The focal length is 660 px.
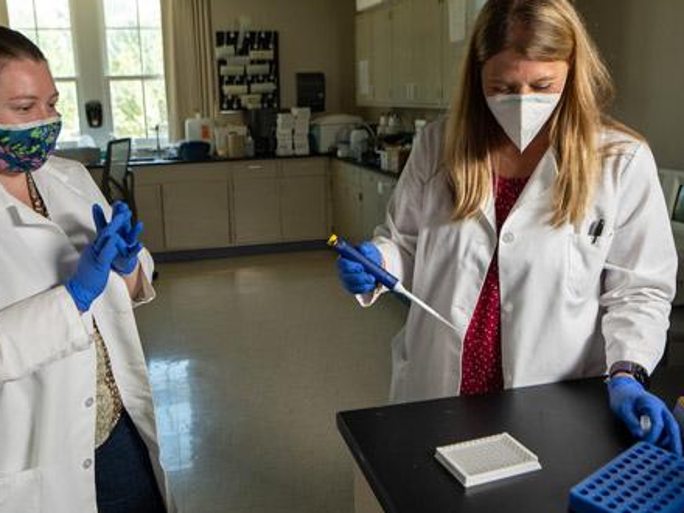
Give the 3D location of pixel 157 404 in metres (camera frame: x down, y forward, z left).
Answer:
(0.66, 2.91, 0.82)

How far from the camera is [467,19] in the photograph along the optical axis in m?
3.57

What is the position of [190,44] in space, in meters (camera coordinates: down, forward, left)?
(-1.90, 5.81, 1.36)

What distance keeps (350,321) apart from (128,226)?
286 centimetres

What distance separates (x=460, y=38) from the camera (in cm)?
365

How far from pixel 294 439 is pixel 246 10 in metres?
4.46

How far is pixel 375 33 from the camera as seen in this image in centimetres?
510

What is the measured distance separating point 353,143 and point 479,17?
4.11 meters

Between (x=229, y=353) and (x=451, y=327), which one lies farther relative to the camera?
(x=229, y=353)

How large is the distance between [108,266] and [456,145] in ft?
2.32

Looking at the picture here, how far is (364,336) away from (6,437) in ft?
9.03

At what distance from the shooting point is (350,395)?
3.02m

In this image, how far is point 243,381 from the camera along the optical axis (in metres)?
3.16

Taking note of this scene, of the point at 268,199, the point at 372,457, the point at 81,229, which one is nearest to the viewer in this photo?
the point at 372,457

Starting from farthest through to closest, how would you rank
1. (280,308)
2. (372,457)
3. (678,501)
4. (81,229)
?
(280,308)
(81,229)
(372,457)
(678,501)

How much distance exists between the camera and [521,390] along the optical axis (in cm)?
113

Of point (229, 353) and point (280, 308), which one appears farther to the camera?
point (280, 308)

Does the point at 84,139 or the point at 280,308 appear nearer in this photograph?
the point at 280,308

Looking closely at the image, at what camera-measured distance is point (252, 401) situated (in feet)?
9.69

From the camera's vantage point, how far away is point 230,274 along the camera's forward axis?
510cm

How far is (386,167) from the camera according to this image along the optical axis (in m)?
4.54

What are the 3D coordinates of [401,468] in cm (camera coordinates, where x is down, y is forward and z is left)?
(29, 90, -8)

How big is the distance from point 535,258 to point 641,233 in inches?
7.5
